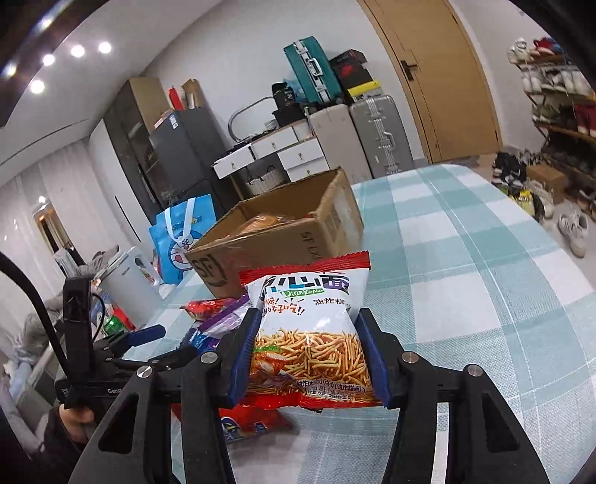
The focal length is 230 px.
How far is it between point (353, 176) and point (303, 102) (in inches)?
29.98

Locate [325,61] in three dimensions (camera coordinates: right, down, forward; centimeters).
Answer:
(12.9, -152.0, 128.3)

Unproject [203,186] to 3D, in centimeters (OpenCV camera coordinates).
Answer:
(-103.2, -69.9, 199.4)

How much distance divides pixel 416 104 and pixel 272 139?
1404 mm

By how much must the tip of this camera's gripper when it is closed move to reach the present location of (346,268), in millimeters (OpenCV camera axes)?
(20, -30, 1)

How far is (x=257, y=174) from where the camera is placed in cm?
229.0

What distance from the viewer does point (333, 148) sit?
1643mm

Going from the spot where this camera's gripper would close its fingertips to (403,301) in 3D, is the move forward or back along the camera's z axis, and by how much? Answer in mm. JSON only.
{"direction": "forward", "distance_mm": 66}

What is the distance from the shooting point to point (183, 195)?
82.89 inches

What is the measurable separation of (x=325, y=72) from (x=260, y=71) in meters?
0.804

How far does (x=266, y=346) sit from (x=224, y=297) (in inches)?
8.67

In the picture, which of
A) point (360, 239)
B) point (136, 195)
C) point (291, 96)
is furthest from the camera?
point (136, 195)

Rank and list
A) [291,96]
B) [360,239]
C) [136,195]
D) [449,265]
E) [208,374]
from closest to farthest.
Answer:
[208,374] → [449,265] → [360,239] → [291,96] → [136,195]

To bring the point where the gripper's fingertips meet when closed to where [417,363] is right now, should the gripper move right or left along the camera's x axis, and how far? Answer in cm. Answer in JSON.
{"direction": "right", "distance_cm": 3.7}

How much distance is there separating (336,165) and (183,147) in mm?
1474

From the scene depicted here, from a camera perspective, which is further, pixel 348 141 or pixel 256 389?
pixel 348 141

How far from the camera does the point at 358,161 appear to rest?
1.664 metres

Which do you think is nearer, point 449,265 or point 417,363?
point 417,363

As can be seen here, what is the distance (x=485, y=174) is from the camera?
1.324 meters

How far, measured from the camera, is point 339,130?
154.7cm

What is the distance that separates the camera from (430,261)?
222 mm

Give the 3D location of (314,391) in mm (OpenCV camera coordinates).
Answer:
(2, 52, 79)

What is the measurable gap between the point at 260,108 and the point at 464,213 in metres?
2.248

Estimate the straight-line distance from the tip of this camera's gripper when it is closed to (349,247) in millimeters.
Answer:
116

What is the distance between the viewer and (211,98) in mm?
1884

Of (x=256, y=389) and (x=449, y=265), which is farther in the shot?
(x=449, y=265)

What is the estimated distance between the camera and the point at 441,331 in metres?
0.153
